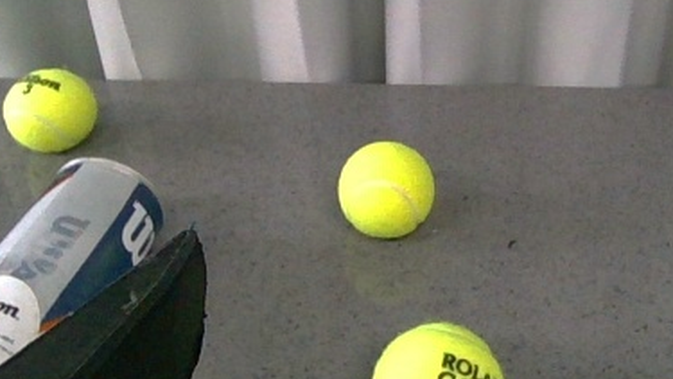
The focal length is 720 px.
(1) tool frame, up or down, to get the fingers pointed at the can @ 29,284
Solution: Down
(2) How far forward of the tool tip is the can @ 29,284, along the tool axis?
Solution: 20.0 centimetres
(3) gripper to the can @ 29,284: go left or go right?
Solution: Left
